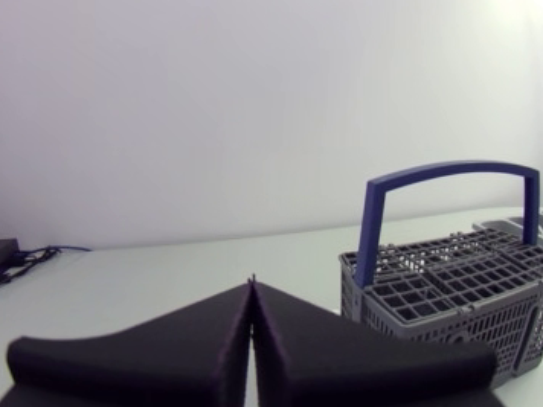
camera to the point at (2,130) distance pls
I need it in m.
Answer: 0.662
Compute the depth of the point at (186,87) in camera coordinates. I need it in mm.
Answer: 724
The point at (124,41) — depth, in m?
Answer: 0.676
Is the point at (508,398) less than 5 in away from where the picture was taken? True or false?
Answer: False.
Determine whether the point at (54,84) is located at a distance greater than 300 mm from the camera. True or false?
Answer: True.
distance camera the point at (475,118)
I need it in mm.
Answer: 856
